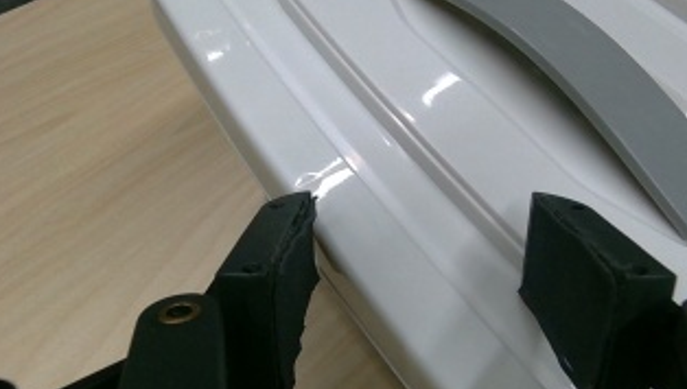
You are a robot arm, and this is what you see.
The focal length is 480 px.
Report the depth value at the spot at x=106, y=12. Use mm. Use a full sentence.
The distance between the lens and the spot at x=106, y=12 is 356 mm.
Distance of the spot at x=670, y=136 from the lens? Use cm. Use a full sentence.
Along the camera's viewing axis, the spot at x=670, y=136 is 11.4 cm out.
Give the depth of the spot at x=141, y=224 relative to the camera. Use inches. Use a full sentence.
The distance between the lens and the spot at x=141, y=224 is 10.2 in.
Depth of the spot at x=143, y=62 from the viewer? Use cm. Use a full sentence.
The estimated depth of the spot at x=143, y=62 from the camera is 32.8 cm.
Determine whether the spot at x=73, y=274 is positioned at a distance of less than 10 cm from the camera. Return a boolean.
False
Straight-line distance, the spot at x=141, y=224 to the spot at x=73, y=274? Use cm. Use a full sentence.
The direct distance between the spot at x=141, y=224 and the spot at x=73, y=274 works out to 3.9 cm.
